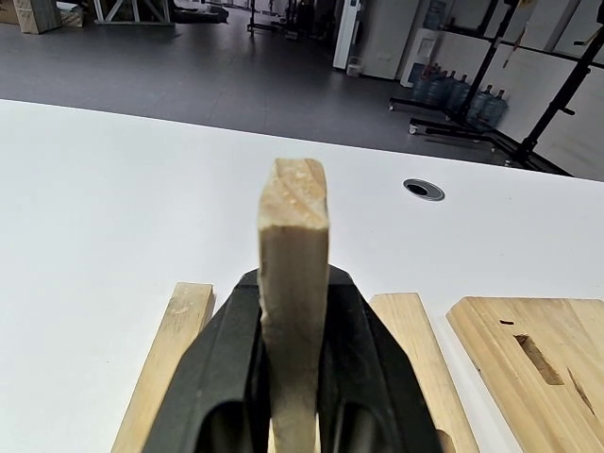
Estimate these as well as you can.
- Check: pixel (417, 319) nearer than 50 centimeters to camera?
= Yes.
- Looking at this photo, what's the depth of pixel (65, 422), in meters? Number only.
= 0.143
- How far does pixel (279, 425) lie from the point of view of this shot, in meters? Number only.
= 0.076
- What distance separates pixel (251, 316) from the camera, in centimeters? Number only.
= 6.8
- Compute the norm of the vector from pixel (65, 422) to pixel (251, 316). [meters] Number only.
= 0.150
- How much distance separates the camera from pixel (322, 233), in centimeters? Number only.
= 5.3
